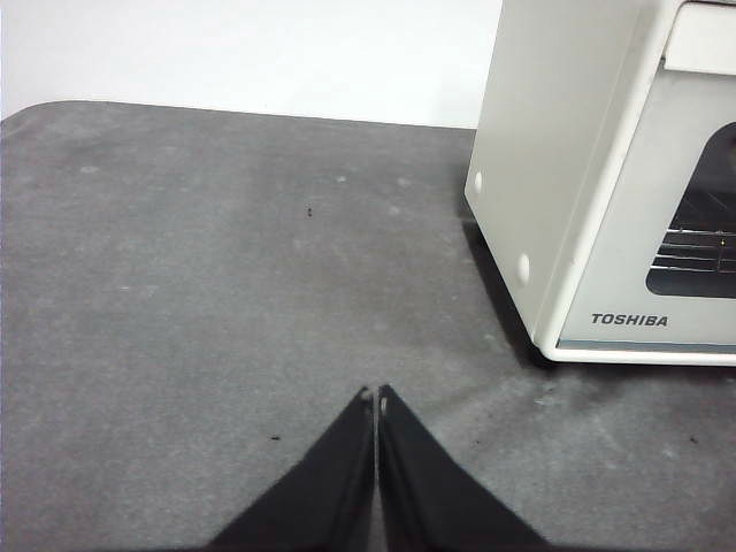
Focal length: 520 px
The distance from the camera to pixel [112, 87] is 25.1 in.
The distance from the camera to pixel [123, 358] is 11.3 in.
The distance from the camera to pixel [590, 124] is 9.1 in.
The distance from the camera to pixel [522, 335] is 13.3 in.
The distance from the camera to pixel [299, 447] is 9.8 in.
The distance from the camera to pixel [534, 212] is 11.4 in.
